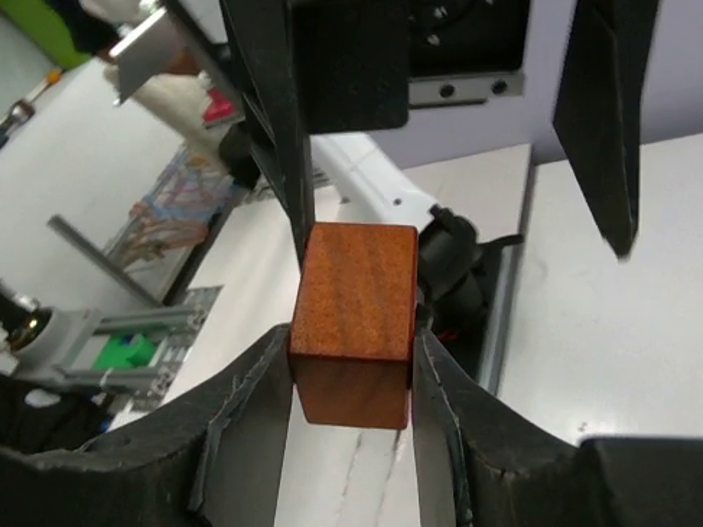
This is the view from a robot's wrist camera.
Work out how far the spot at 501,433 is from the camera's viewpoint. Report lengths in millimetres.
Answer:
77mm.
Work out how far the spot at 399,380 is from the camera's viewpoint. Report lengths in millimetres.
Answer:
137mm.
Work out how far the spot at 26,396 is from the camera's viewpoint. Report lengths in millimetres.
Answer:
1006mm.
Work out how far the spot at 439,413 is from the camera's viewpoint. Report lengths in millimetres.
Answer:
88mm.
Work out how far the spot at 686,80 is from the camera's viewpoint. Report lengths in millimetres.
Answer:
671mm.
